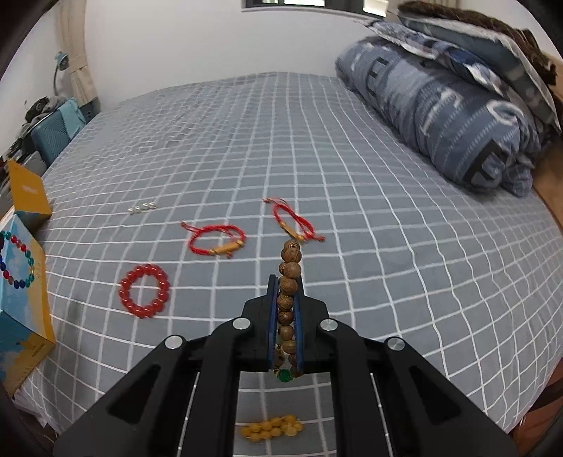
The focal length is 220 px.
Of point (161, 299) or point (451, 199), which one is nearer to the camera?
point (161, 299)

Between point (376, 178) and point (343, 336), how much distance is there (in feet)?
1.214

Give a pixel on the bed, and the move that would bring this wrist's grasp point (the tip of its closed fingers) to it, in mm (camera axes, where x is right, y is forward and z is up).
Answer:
(352, 197), offset (104, 207, 87)

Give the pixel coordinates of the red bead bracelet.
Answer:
(144, 291)

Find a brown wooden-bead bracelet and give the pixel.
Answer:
(289, 281)

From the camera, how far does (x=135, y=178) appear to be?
15.50 inches

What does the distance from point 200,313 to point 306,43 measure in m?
1.140

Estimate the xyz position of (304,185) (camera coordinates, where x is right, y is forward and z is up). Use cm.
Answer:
(2.9, 36.1, 7.3)

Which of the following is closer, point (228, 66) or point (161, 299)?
point (161, 299)

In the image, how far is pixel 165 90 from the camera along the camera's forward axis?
818mm

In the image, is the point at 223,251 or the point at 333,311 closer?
the point at 333,311

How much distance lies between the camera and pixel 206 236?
0.910 ft

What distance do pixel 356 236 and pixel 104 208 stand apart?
0.468m

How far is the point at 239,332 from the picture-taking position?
0.067 meters

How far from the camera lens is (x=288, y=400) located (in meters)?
0.151

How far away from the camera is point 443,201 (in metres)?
0.327

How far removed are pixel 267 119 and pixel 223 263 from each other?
51.6 centimetres

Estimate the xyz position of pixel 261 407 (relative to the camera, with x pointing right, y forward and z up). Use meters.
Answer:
(-0.023, 0.146, -0.162)

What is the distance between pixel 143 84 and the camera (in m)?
0.796

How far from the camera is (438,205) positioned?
319mm
